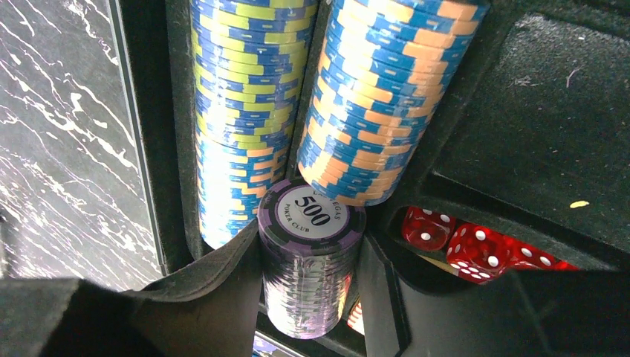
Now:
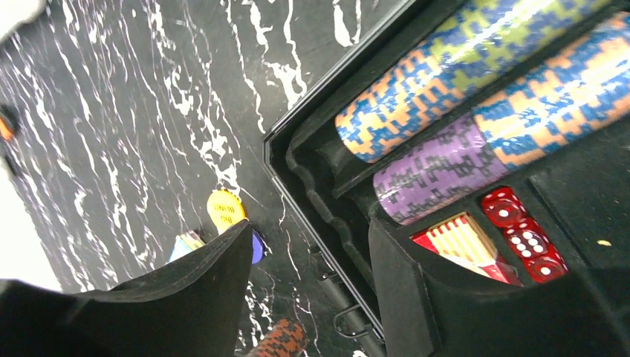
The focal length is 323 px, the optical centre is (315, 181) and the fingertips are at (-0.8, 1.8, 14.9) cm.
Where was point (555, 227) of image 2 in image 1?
[499, 219]
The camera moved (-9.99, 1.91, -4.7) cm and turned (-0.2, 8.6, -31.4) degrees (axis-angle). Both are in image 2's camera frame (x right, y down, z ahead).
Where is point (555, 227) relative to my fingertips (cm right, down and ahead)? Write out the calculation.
In image 1: (499, 219)
Lens distortion: small
Corrected for the turn = (499, 219) rotated by (0.2, -8.6, 31.4) degrees = (399, 288)
Shift in x = 399 - 555 = -156 px
Pixels from centre = 399 - 315 = 84 px
Depth = (focal length * move right - pixels from centre * move ahead) / shift = (323 * (-9.99) - 84 * (-4.7)) / (-156) = (-3226.77 - (-394.8)) / (-156) = -2831.97 / (-156) = 18.2 cm
Right of the camera ~ 13.7 cm
Down from the camera ~ 2.6 cm
From the fingertips = (right, down, depth) - fingertips = (13.7, 2.6, 18.2) - (-0.8, 1.8, 14.9) = (14.5, 0.8, 3.3) cm
Would the fingertips close on that exact spot? no
